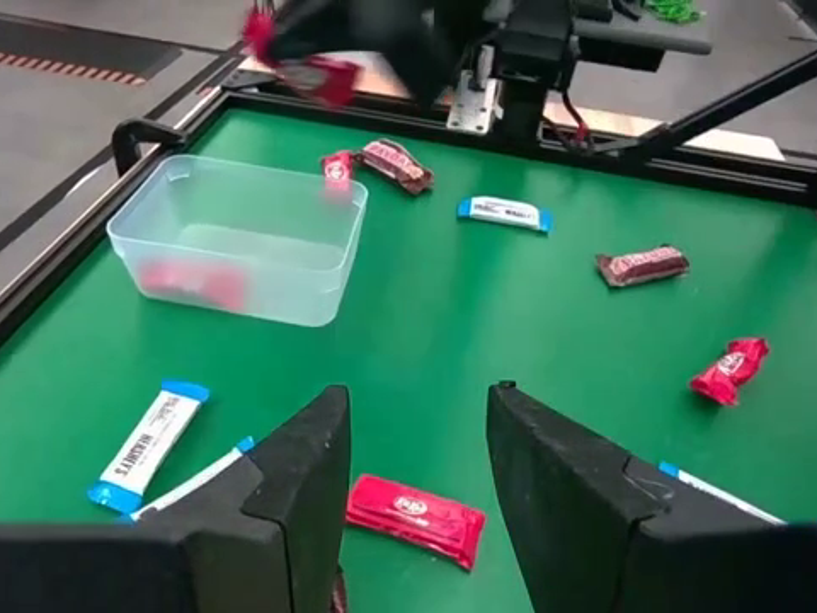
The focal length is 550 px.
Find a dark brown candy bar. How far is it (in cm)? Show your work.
Location: (632, 269)
Edge pixels: (599, 271), (687, 260)
Apparent span = √((687 - 599)² + (271 - 260)²) = 89 px
Actual span ≈ 8.4 cm
Depth = focal length × actual span / apparent span = 550 × 8.4 / 89 = 51.9 cm
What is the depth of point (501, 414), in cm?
9.6
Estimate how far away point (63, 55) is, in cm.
277.7
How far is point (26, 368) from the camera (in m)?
0.385
